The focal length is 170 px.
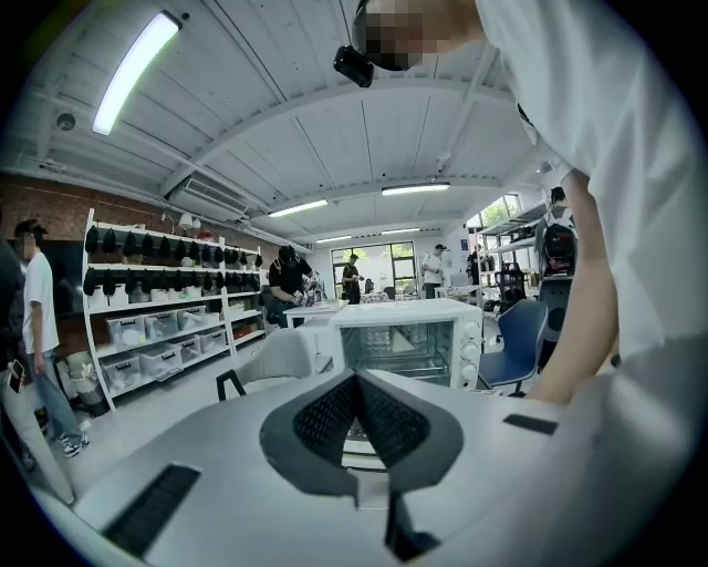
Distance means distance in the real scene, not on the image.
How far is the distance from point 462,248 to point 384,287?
2.931m

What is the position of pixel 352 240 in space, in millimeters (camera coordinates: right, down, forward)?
(-50, -1341, 4911)

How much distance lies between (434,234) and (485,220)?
343.3cm

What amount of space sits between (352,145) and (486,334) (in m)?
3.753

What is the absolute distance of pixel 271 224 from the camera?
4.230 meters

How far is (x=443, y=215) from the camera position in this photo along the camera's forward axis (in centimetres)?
434.4

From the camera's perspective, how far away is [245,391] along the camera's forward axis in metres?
0.743

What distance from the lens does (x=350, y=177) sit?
2813mm

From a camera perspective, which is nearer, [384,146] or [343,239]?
[384,146]

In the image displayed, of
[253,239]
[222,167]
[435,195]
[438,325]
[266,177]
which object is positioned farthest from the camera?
[253,239]

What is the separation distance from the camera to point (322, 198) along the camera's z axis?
9.406 feet

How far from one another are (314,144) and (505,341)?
307.3 centimetres

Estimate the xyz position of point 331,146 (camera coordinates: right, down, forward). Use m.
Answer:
(-0.323, -1.982, 1.971)

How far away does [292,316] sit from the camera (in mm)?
1752

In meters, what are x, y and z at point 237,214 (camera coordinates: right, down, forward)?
(-2.389, -1.462, 2.868)

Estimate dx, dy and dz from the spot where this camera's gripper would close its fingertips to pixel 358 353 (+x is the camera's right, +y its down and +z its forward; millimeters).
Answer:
(13, 231, 555)

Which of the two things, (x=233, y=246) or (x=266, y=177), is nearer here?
(x=266, y=177)

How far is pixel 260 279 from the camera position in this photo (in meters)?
3.479

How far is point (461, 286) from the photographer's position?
328.2 centimetres

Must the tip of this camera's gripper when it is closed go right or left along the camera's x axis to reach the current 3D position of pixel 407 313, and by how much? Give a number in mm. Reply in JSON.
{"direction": "right", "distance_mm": 143}

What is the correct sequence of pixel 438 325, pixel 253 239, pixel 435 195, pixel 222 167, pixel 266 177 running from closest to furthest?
pixel 438 325 → pixel 222 167 → pixel 266 177 → pixel 435 195 → pixel 253 239

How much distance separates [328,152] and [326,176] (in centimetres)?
61.6

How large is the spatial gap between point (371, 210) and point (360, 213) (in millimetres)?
309

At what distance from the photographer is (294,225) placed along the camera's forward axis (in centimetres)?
455.6

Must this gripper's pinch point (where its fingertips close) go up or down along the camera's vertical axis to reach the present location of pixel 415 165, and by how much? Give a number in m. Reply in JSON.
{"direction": "up", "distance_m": 2.168}

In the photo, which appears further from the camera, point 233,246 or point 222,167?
point 233,246

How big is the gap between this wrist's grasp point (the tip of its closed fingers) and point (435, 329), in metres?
0.590
